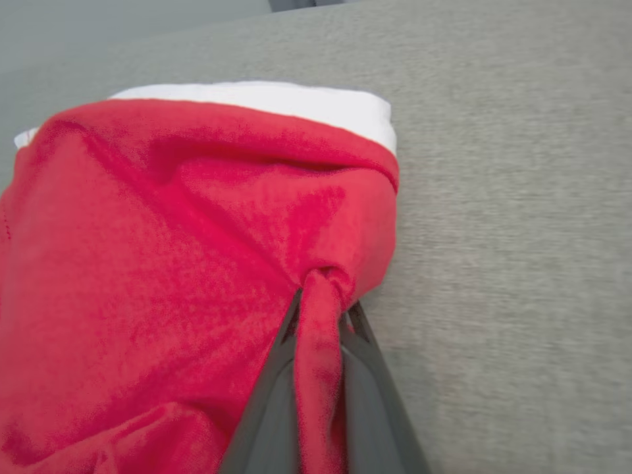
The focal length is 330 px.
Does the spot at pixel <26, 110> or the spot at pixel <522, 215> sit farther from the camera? spot at pixel <26, 110>
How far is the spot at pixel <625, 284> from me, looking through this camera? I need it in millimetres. 96
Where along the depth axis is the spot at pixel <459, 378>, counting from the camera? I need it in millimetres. 92
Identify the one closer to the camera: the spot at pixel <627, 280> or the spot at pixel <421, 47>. spot at pixel <627, 280>
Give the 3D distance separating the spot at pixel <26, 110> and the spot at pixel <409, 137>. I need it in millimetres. 244
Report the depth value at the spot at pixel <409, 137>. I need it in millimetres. 135
